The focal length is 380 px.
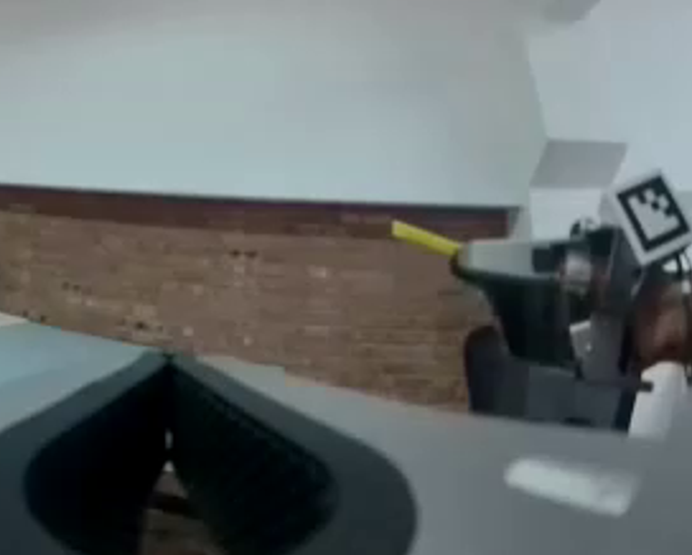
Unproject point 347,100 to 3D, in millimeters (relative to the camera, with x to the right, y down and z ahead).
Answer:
(41, -683, 1488)

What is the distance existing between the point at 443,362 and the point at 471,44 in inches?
51.31

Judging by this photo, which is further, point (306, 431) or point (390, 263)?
point (390, 263)

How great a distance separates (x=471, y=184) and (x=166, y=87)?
1.301 m

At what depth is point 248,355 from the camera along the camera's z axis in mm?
1591

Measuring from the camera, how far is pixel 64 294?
144.4 cm

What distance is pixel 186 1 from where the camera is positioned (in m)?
1.359

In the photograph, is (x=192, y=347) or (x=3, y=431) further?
(x=192, y=347)

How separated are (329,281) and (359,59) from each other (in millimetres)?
909

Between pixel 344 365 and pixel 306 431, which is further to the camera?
pixel 344 365

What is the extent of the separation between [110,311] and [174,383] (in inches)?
65.97

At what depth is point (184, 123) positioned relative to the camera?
4.530 ft

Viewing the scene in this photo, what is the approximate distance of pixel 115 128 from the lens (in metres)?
1.330

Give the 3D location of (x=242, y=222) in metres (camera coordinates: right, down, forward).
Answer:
(-0.410, -0.218, 1.569)

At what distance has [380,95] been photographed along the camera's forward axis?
151.0cm

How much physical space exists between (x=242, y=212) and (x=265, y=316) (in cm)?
43.9

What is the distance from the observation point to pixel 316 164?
1.475 m

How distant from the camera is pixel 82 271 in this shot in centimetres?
145.6

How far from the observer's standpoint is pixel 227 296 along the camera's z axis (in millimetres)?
1568

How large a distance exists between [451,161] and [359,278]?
22.66 inches

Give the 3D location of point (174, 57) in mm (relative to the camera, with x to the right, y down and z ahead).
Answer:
(-673, -936, 1359)
